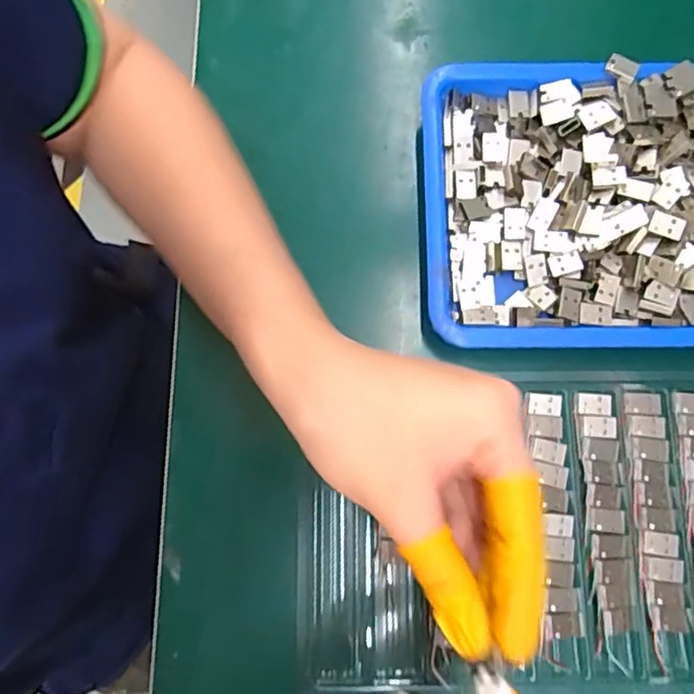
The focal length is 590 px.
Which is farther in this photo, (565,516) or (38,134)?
(565,516)

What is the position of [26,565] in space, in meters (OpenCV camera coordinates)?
(-0.133, 0.091, 0.249)

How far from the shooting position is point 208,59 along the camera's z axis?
375 mm

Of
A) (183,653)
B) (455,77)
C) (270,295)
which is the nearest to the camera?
(270,295)

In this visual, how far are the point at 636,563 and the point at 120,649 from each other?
0.370m

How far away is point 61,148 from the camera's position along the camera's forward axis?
299mm

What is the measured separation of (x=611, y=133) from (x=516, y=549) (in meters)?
0.259

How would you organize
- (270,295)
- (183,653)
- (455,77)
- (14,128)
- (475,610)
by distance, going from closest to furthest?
(475,610) < (270,295) < (14,128) < (183,653) < (455,77)

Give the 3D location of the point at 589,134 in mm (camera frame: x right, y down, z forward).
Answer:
(142, -123, 339)

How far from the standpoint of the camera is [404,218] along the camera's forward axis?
0.367 meters

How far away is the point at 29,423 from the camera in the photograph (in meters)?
0.237

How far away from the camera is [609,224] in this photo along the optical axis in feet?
1.074

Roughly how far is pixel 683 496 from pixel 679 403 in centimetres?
5.1

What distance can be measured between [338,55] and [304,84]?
3.1cm

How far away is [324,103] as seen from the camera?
374 mm

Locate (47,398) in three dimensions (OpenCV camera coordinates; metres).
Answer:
(-0.123, 0.021, 0.247)

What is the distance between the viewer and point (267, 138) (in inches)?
14.54

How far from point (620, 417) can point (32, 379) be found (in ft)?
0.954

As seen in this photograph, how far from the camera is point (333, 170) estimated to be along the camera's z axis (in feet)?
1.211

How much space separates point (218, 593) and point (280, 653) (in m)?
0.046

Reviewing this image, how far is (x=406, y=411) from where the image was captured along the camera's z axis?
0.197 metres

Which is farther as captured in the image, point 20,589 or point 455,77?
point 455,77

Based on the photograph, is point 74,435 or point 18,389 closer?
point 18,389
